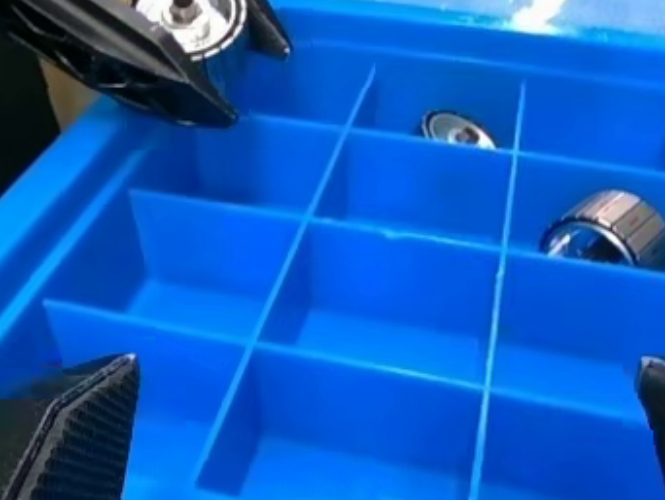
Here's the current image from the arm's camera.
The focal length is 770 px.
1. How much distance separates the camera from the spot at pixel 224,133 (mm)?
Around 240 millimeters.
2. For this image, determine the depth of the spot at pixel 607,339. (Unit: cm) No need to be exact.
Close to 20 centimeters.
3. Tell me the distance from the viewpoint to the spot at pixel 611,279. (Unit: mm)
The depth is 191 millimeters.
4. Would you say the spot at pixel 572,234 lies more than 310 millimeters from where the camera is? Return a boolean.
False
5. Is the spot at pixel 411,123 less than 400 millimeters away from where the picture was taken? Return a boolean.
True
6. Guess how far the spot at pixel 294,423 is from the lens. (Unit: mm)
About 182 millimeters.
